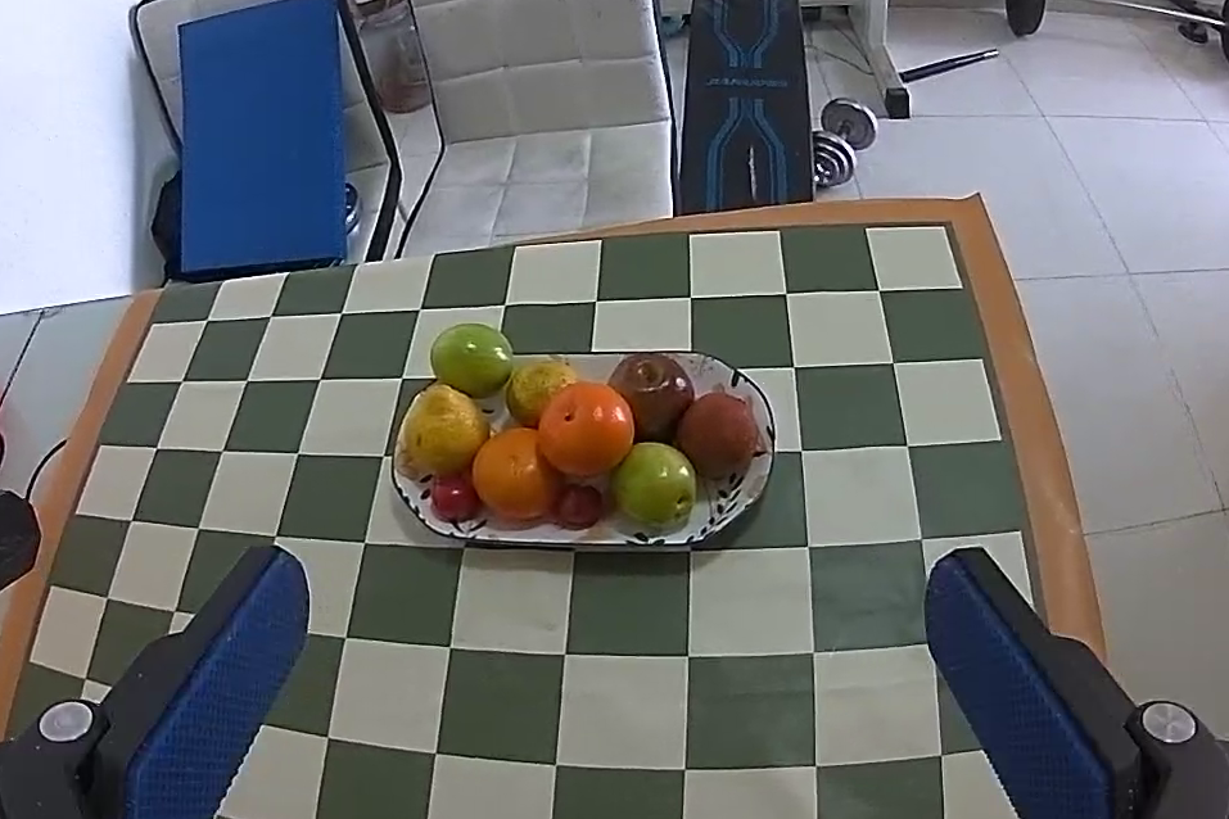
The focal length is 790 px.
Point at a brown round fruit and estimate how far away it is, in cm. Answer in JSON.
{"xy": [722, 435], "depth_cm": 51.2}
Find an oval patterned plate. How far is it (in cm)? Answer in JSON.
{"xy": [722, 500], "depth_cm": 52.8}
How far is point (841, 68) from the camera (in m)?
2.09
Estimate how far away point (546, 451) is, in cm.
50.6
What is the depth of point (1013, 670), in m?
0.08
